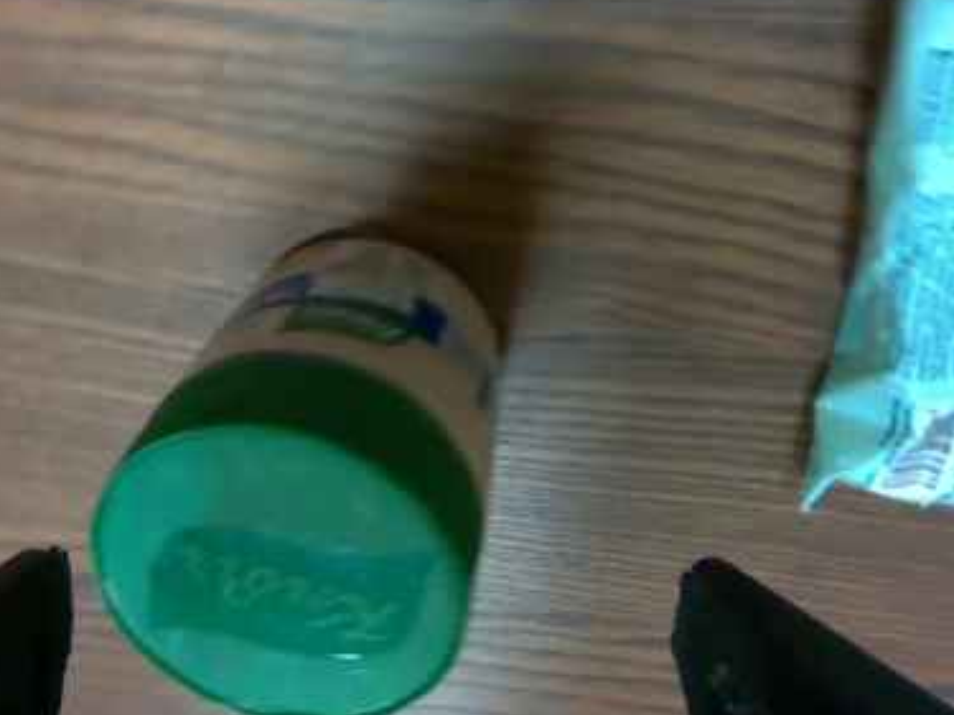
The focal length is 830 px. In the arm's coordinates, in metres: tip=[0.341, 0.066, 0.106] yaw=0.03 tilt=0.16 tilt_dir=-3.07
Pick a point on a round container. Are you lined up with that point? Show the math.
Round container: at (288, 522)
Where the gripper would land: (441, 321)
Gap right in the picture ≈ -0.019 m
Gap up in the picture ≈ -0.015 m
Picture right, in the arm's axes = (cos(yaw), sin(yaw)) = (cos(0.03), sin(0.03)) = (1.000, 0.030)
Picture up, in the arm's axes = (-sin(yaw), cos(yaw)) = (-0.030, 1.000)
Move = gap right · picture right + gap up · picture up = -0.019 · (1.000, 0.030) + (-0.015) · (-0.030, 1.000) = (-0.019, -0.016) m
New position = tip + move = (0.341, 0.066) + (-0.019, -0.016) = (0.322, 0.050) m
Length of the move = √((-0.019)² + (-0.016)²) = 0.025 m
Lined up (within 0.02 m)? 0.025 ≥ 0.02, so no
